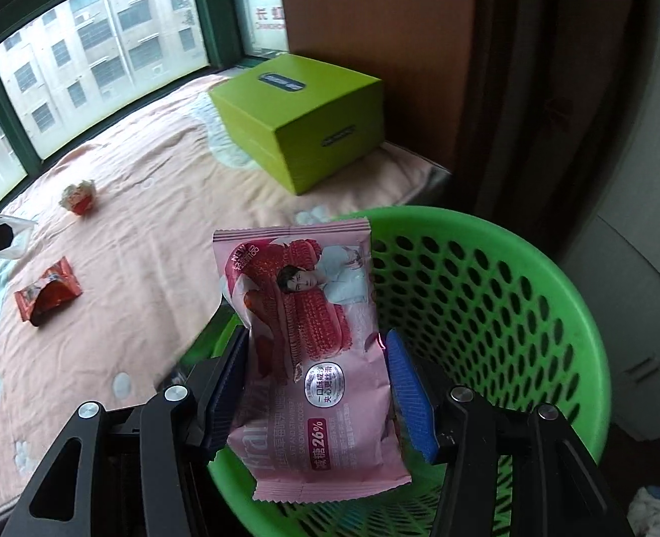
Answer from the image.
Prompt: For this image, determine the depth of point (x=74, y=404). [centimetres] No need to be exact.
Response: Its depth is about 20 centimeters.

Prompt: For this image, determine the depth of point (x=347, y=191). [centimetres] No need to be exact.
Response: Its depth is about 33 centimeters.

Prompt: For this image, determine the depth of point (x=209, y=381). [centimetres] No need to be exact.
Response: Its depth is about 8 centimeters.

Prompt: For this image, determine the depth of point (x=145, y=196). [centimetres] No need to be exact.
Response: Its depth is about 37 centimeters.

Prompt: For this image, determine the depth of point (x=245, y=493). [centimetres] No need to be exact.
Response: Its depth is about 13 centimeters.

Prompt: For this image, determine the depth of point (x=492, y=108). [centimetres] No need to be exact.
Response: Its depth is about 29 centimeters.

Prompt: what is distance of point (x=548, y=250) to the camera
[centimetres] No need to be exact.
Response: Somewhere near 60 centimeters.

